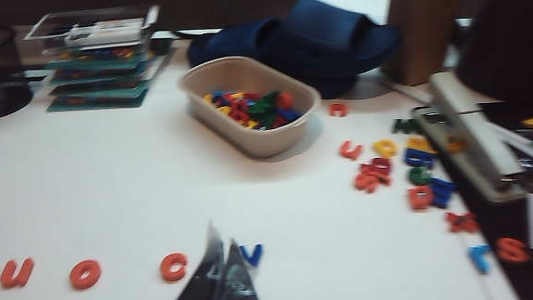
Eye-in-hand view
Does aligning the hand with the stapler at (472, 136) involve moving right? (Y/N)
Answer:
Y.
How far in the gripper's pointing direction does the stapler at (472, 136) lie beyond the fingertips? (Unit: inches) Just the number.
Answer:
11.1
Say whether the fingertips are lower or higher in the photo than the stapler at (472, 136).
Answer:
Lower.
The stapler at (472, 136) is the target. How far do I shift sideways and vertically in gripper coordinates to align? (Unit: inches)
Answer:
right: 8.4 / down: 7.3
